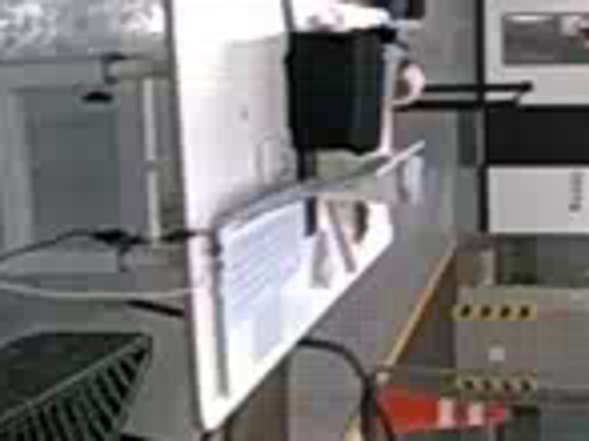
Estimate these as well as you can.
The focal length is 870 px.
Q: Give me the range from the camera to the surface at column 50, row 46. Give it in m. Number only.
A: 2.13
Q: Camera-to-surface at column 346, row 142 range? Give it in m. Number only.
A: 1.46
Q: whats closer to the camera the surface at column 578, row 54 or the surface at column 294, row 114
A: surface at column 294, row 114
